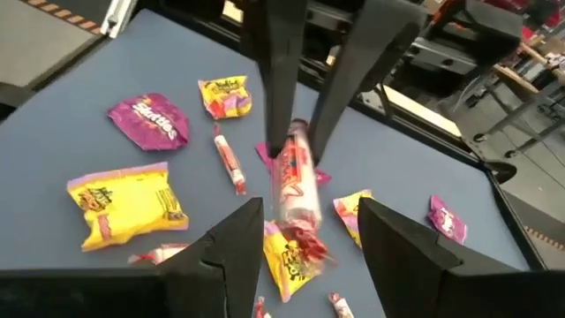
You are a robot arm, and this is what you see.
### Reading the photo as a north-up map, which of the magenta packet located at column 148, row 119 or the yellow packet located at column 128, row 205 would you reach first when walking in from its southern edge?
The yellow packet.

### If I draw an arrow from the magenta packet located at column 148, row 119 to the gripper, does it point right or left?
Right.

